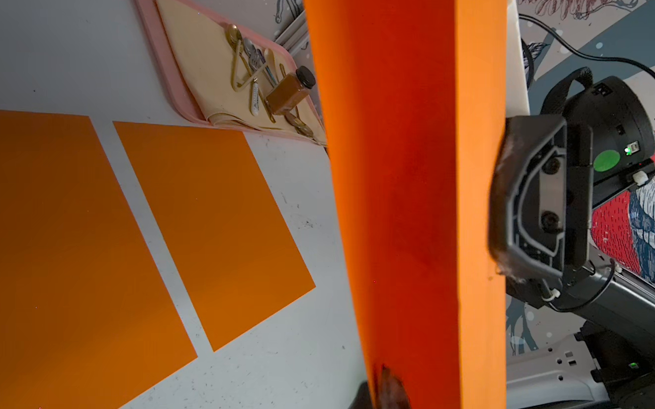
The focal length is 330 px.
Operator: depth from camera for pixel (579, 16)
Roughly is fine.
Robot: 0.56 m.
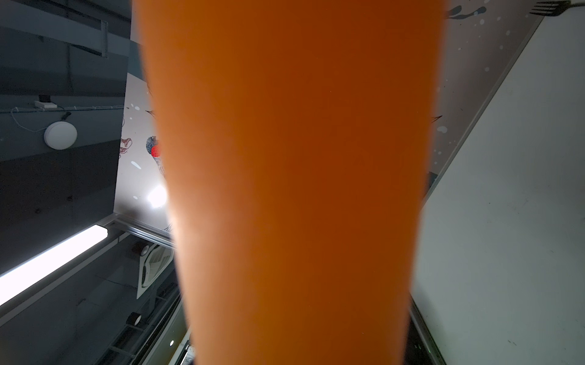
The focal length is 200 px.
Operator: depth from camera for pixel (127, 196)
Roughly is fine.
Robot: 0.75 m.
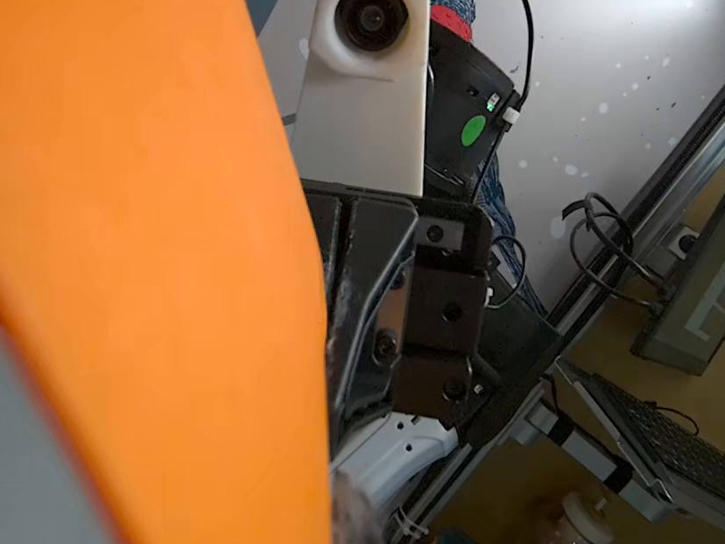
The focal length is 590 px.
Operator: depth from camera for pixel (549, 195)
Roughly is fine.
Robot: 0.76 m.
